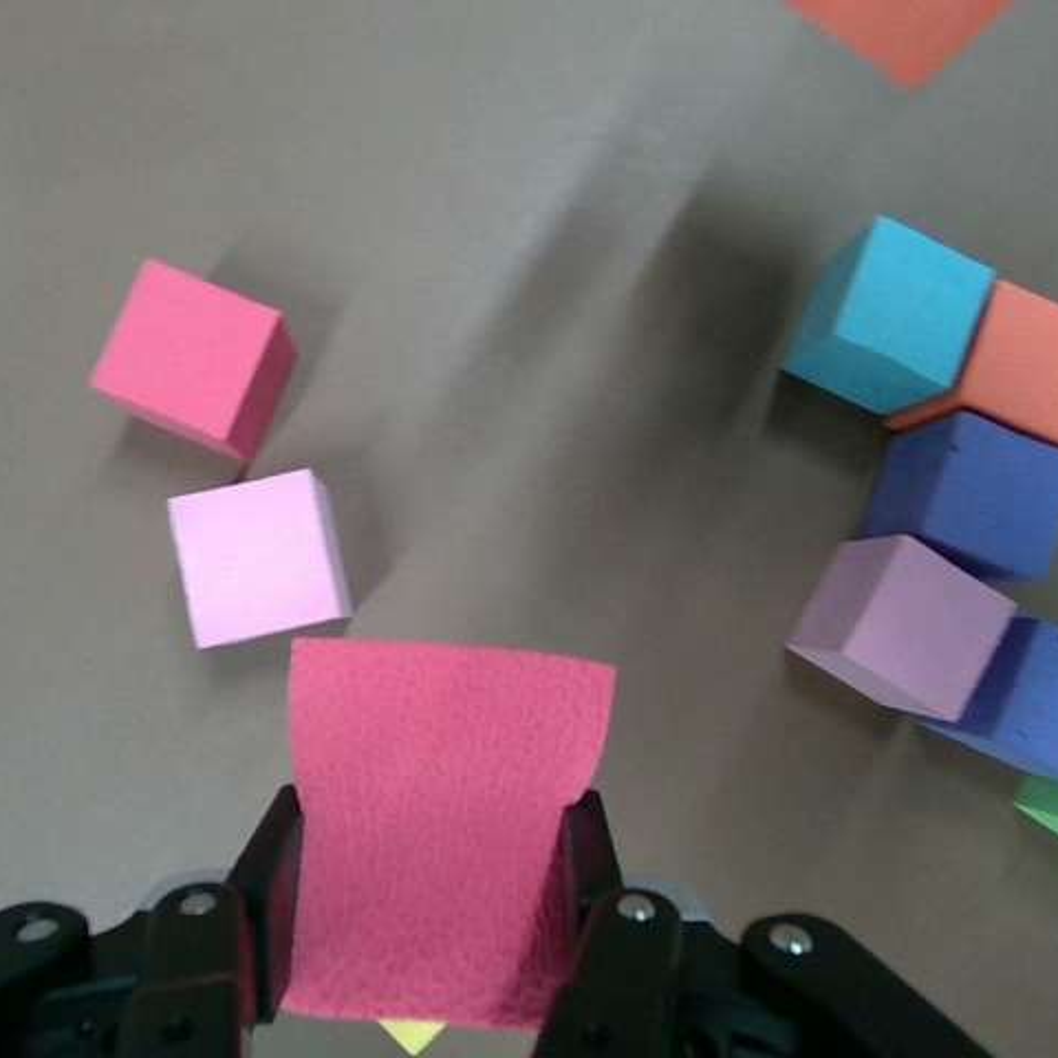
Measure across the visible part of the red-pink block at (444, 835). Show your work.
Real size ≈ 5.1 cm
Endpoints: (299, 826), (609, 846)
Size in pixels = sqrt((609 - 299)^2 + (846 - 826)^2) = 311 px
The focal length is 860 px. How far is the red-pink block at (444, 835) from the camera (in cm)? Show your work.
Distance = focal length * real size / size in pixels = 860 * 5.1 / 311 = 14.1 cm
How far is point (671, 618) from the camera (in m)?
0.423
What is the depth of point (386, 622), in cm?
41.3
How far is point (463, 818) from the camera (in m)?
0.140
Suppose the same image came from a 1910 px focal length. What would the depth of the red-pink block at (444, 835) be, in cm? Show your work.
Distance = focal length * real size / size in pixels = 1910 * 5.1 / 311 = 31.3 cm
